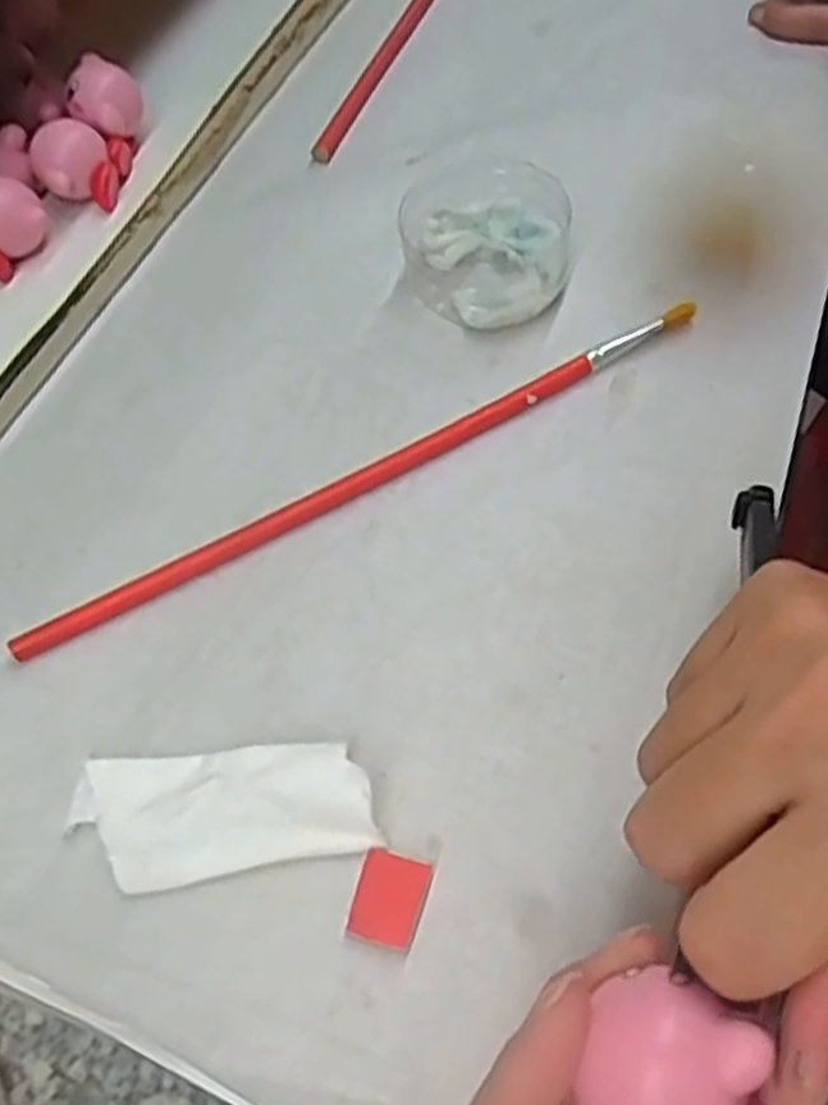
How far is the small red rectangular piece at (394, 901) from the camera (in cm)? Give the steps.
Edge pixels: (402, 855), (374, 946)
Physical size across the view ≈ 2.5 cm
Apparent size = sqrt((402 - 374)^2 + (946 - 855)^2) = 95 px
Focal length ≈ 930 px
Distance = focal length * physical size / apparent size = 930 * 2.5 / 95 = 24.5 cm
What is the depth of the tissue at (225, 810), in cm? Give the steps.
Edge pixels: (65, 828), (373, 802)
Physical size across the view ≈ 8.5 cm
Apparent size = sqrt((373 - 65)^2 + (828 - 802)^2) = 309 px
Distance = focal length * physical size / apparent size = 930 * 8.5 / 309 = 25.6 cm
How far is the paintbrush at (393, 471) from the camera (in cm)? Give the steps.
Edge pixels: (8, 657), (695, 311)
Physical size across the view ≈ 26.4 cm
Apparent size = sqrt((695 - 8)^2 + (657 - 311)^2) = 769 px
Distance = focal length * physical size / apparent size = 930 * 26.4 / 769 = 31.9 cm
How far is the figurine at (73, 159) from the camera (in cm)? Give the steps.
Edge pixels: (31, 137), (128, 175)
Physical size across the view ≈ 4.1 cm
Apparent size = sqrt((128 - 31)^2 + (175 - 137)^2) = 104 px
Distance = focal length * physical size / apparent size = 930 * 4.1 / 104 = 36.7 cm
